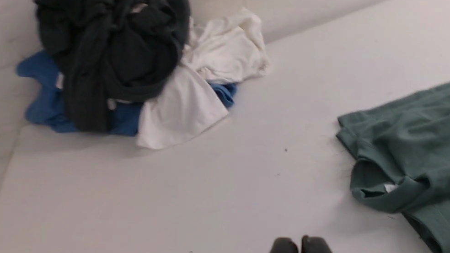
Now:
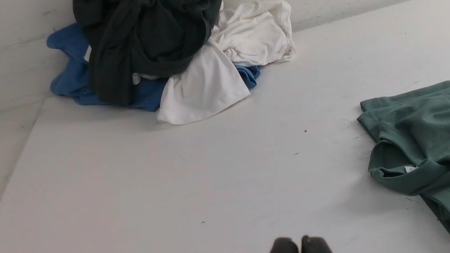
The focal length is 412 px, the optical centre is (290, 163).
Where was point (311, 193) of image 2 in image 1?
[295, 216]
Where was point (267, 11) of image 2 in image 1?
[237, 26]
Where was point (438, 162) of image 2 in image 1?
[416, 179]
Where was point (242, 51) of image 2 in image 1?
[216, 69]
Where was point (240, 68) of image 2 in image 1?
[216, 87]
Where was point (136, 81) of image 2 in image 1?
[111, 106]
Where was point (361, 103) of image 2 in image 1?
[339, 118]
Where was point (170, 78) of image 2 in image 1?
[146, 102]
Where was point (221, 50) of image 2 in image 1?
[194, 70]
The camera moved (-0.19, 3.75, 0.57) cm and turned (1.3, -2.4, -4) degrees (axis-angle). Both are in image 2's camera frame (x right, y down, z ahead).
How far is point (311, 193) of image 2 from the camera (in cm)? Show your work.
Same point in image 1: (295, 216)
Lens distortion: small
Without the rotation = (295, 216) rotated by (-1.3, 2.4, 4) degrees = (308, 226)
Disparity in y = 226 - 193 = 33 px
Pixels from centre = 226 - 163 = 63 px
Depth = (focal length × move down - pixels from centre × move ahead) / disparity = (412 × 3.75 - 63 × 0.57) / 33 = (1545 - 35.91) / 33 = 1509.09 / 33 = 45.7 cm
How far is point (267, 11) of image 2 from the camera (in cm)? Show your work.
Same point in image 1: (237, 26)
Lens distortion: small
Without the rotation = (237, 26) rotated by (-1.3, 2.4, 4) degrees = (264, 34)
Disparity in y = 34 - 11 = 23 px
Pixels from centre = 34 - 163 = -129 px
Depth = (focal length × move down - pixels from centre × move ahead) / disparity = (412 × 3.75 - (-129) × 0.57) / 23 = (1545 - (-73.53)) / 23 = 1618.53 / 23 = 70.4 cm
